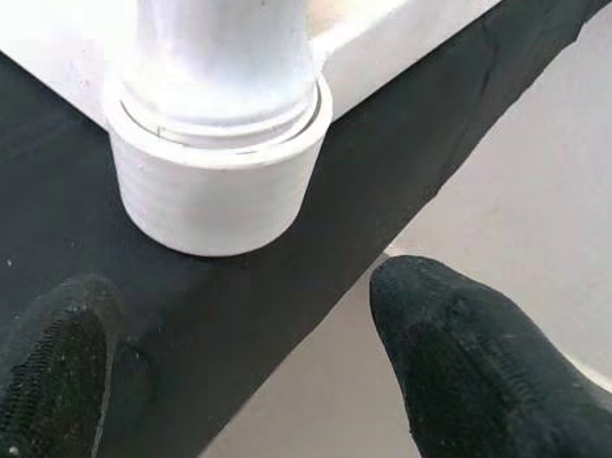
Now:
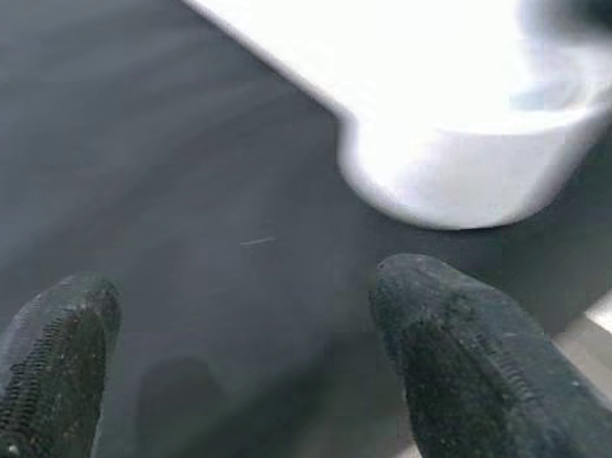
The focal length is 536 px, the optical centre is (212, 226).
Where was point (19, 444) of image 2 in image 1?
on the gripper
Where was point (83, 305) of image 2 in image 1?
on the gripper
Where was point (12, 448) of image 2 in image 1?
on the gripper
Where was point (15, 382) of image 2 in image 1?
on the gripper
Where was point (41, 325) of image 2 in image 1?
on the gripper
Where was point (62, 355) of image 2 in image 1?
on the gripper
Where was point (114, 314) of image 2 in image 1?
on the gripper
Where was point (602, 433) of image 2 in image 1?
on the gripper
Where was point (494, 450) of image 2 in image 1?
on the gripper
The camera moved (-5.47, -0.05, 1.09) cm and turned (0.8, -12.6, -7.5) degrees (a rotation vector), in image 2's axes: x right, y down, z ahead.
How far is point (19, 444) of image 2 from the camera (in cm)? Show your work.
Match in image 1: it moves with the camera, so can't triangulate
Estimated depth ~ 6.2 cm
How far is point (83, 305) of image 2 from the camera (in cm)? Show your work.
Match in image 1: it moves with the camera, so can't triangulate
Estimated depth ~ 8.6 cm
